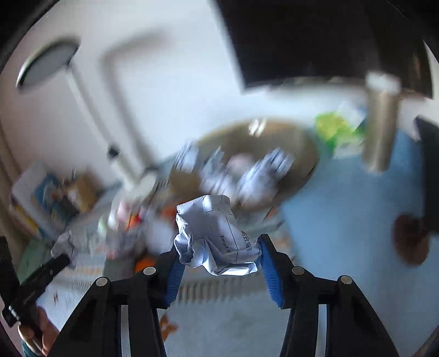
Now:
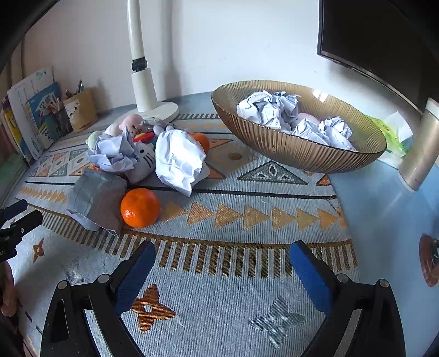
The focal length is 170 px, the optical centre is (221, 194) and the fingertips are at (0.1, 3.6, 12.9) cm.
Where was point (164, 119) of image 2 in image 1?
[147, 196]
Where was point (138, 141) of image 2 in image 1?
[134, 223]
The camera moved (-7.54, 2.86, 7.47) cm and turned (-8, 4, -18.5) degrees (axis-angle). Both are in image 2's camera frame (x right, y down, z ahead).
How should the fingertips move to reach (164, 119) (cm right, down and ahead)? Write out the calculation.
Same point in image 1: (147, 196)
Lens distortion: too large to triangulate
Estimated depth ≈ 27.7 cm
Right of the camera ≈ -10.4 cm
Down from the camera ≈ -13.6 cm
Offset = (right, down, depth) - fingertips = (-10.4, -13.6, 27.7) - (0.1, 3.6, 12.9) = (-10.5, -17.2, 14.8) cm
Between the fingers? no
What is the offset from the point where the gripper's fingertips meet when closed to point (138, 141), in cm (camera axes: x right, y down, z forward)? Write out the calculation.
Same point in image 1: (134, 223)
Lens distortion: too large to triangulate
Estimated depth ≈ 19.0 cm
Right of the camera ≈ -10.5 cm
Down from the camera ≈ -6.7 cm
Offset = (right, down, depth) - fingertips = (-10.5, -6.7, 19.0) - (0.1, 3.6, 12.9) = (-10.6, -10.3, 6.1) cm
Between the fingers? no
